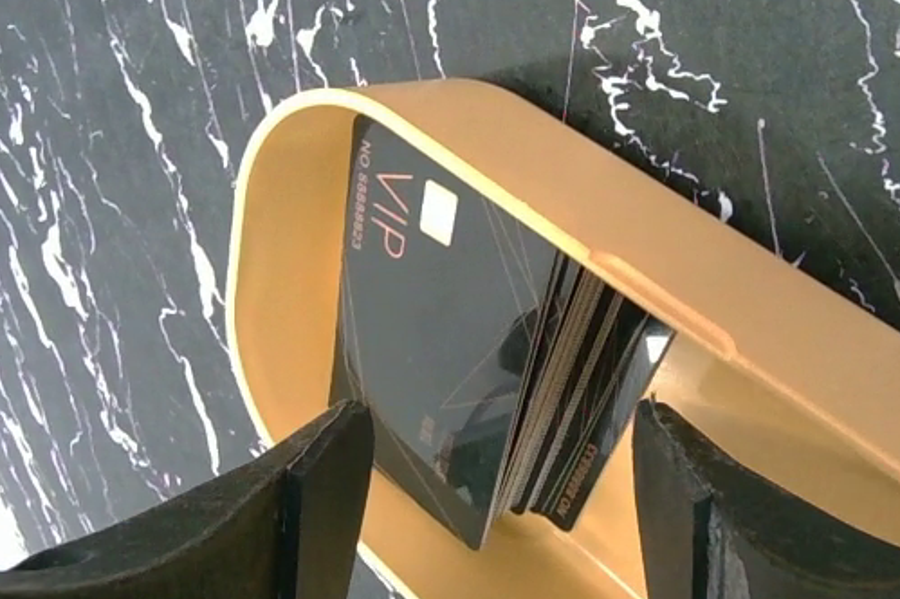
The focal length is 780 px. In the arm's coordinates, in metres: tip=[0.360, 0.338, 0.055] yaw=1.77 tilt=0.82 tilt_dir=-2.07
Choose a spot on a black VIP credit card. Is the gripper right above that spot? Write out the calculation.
Black VIP credit card: at (444, 264)
Going straight down, the gripper lands at: (527, 403)
Gap right in the picture ≈ -0.018 m
Gap up in the picture ≈ 0.026 m
Picture right, in the arm's axes = (cos(yaw), sin(yaw)) = (cos(1.77), sin(1.77)) = (-0.198, 0.980)
Picture up, in the arm's axes = (-sin(yaw), cos(yaw)) = (-0.980, -0.198)
Move = gap right × picture right + gap up × picture up = -0.018 × (-0.198, 0.980) + 0.026 × (-0.980, -0.198) = (-0.022, -0.023) m
Target = tip + move = (0.360, 0.338) + (-0.022, -0.023) = (0.338, 0.315) m
Length of the move = √((-0.022)² + (-0.023)²) = 0.032 m
Lined up (within 0.02 m)? 0.032 ≥ 0.02, so no
